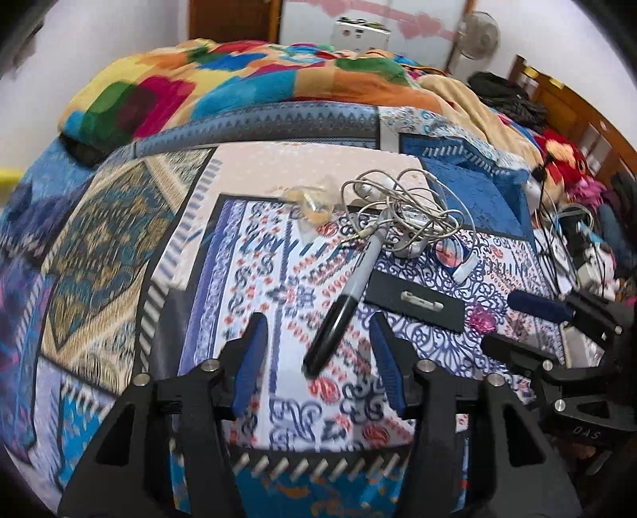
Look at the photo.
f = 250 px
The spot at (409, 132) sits 280 mm from the camera.
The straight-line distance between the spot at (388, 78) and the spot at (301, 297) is 360 mm.
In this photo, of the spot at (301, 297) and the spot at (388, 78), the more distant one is the spot at (388, 78).
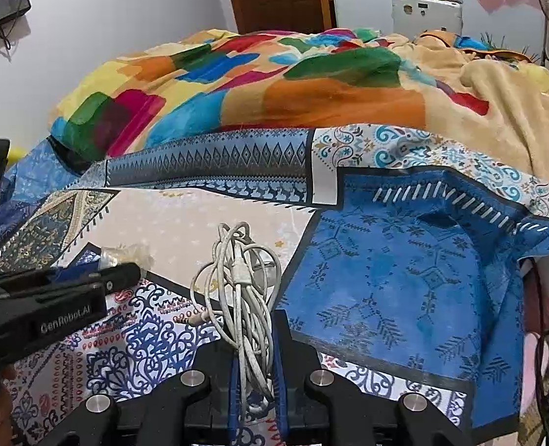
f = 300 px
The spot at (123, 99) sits 492 mm from the camera.
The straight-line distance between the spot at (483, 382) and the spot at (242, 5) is 2728 mm.
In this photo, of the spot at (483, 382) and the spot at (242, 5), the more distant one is the spot at (242, 5).
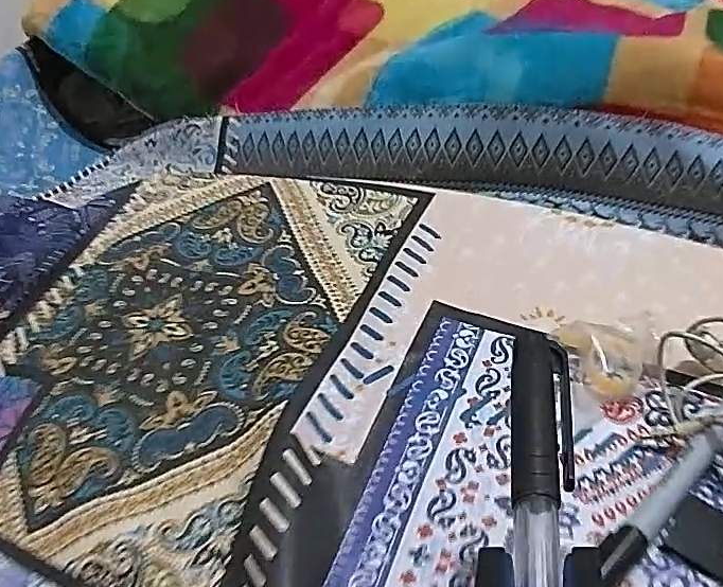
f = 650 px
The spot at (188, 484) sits 215 mm from the camera.
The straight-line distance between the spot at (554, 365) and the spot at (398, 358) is 99 mm.
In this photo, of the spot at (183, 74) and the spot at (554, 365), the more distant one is the spot at (183, 74).
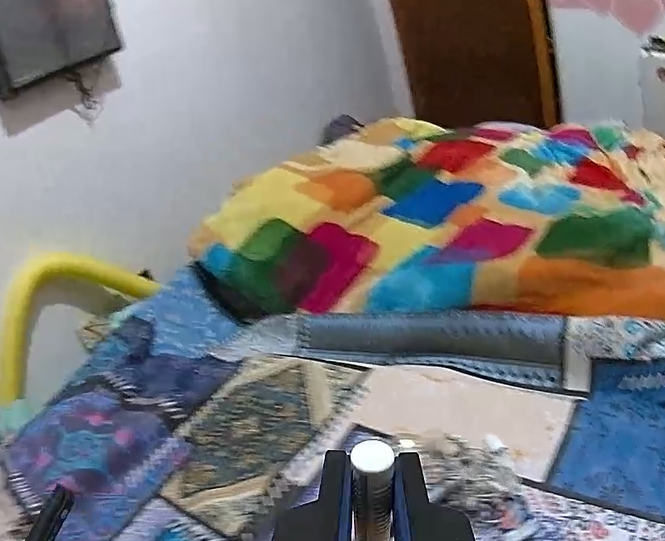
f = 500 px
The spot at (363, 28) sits 2450 mm from the camera.
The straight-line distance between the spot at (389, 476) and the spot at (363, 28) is 2716 mm.
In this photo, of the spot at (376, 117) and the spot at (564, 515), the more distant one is the spot at (376, 117).
